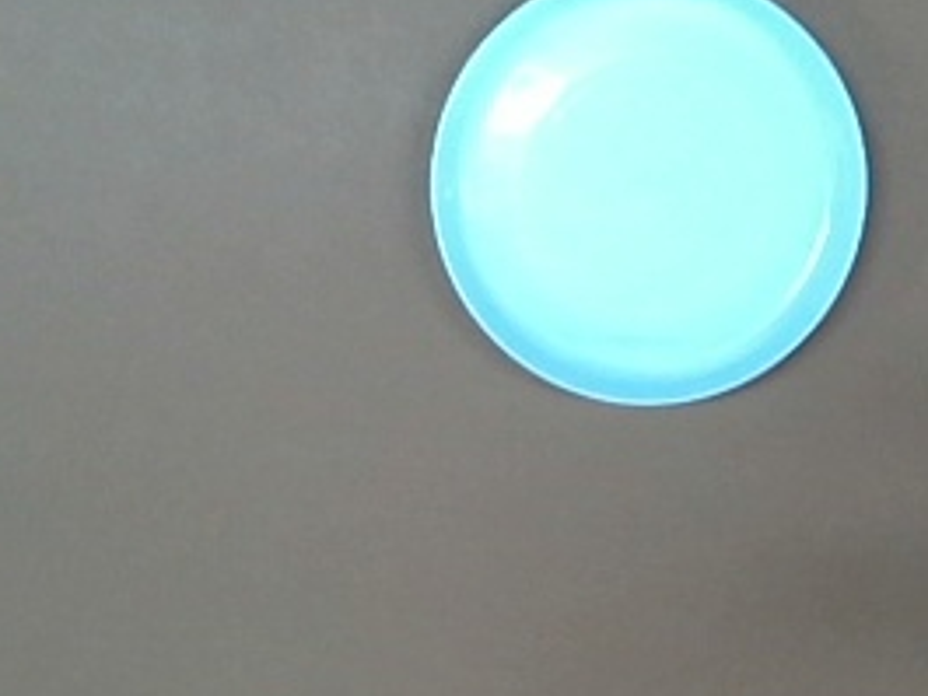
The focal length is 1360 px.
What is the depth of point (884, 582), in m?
0.62
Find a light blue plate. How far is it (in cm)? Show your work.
Location: (646, 159)
Edge pixels: (432, 185), (866, 185)
Size in pixels = 866 − 432 = 434 px
True size ≈ 18.5 cm
Distance from the camera = focal length × true size ÷ size in pixels = 1360 × 18.5 ÷ 434 = 58.0 cm
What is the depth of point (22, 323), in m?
0.61
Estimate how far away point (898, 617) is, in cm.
62.2
